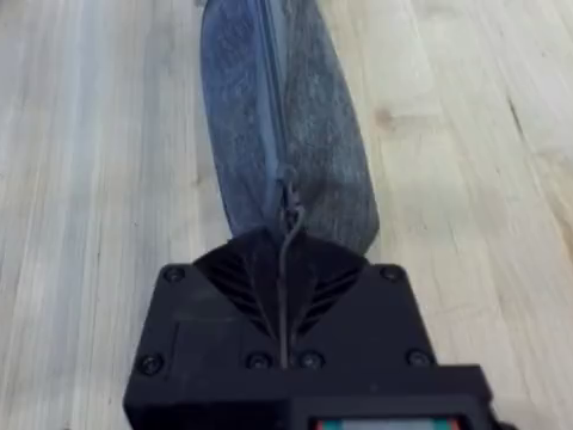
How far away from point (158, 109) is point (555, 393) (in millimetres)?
292

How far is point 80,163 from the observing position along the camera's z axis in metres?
0.29

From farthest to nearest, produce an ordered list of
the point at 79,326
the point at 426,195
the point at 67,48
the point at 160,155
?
the point at 67,48 → the point at 160,155 → the point at 426,195 → the point at 79,326

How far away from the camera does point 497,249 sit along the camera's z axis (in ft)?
0.83

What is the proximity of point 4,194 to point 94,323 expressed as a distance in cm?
11.4

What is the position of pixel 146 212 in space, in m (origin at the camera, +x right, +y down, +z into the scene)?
(-0.089, -0.002, 0.275)

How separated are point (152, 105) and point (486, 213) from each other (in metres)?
0.23

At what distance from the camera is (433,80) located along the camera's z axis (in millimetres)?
302

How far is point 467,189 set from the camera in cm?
27.0

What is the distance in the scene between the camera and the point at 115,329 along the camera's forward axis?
247mm

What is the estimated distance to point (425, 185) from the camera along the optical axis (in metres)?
0.27

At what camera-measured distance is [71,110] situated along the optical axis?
309mm

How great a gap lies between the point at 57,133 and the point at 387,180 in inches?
8.96

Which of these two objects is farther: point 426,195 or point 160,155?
point 160,155

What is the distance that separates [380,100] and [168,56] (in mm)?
159

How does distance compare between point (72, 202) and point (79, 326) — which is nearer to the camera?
point (79, 326)

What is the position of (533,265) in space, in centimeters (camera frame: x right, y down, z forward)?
(13.9, 2.9, 24.9)

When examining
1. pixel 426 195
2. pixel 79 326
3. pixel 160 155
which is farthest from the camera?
pixel 160 155

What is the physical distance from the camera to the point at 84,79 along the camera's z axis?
319 mm

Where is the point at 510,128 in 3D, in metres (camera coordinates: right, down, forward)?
(0.145, -0.056, 0.285)

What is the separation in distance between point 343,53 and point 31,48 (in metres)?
0.24

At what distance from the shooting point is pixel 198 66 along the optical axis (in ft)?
1.04

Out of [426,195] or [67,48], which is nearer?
[426,195]
